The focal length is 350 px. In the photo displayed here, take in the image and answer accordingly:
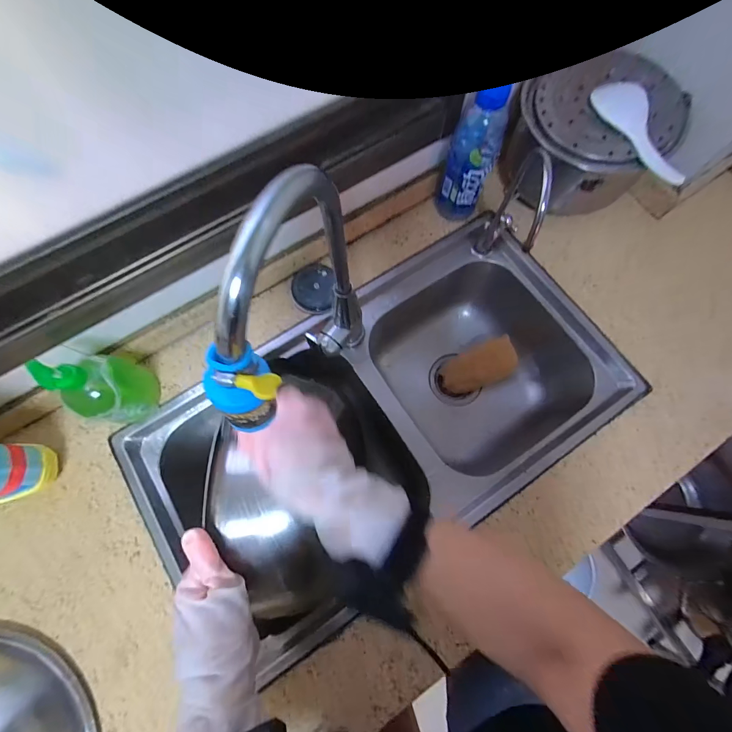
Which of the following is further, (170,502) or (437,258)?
(437,258)

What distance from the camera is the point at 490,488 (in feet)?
1.611

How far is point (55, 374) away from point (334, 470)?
34.1 cm

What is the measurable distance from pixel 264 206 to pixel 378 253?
17.04 inches

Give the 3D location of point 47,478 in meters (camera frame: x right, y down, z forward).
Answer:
(-0.434, 0.154, 0.470)

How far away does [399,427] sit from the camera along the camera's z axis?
546 millimetres

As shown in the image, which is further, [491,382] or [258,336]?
[491,382]

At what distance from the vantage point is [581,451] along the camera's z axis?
0.502 meters

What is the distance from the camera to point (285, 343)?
0.544 m

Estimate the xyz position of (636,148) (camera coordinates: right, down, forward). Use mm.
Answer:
(364, -292, 464)

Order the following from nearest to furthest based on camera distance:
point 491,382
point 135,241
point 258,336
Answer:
point 135,241, point 258,336, point 491,382

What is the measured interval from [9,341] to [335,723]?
592mm

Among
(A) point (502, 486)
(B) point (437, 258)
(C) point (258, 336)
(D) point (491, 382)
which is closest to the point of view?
(A) point (502, 486)

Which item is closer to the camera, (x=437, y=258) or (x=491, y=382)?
(x=437, y=258)

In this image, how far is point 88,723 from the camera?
411mm

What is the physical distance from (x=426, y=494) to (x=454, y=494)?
0.129 ft

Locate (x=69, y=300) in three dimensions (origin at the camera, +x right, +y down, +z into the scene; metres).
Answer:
(-0.358, -0.079, 0.417)

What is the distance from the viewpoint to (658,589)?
100.5 centimetres

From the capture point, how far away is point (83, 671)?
42.5 centimetres

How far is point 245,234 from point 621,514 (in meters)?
0.590

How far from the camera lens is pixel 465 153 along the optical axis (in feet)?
1.597

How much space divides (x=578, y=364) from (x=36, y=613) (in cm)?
85.2

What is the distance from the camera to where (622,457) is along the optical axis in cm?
49.8
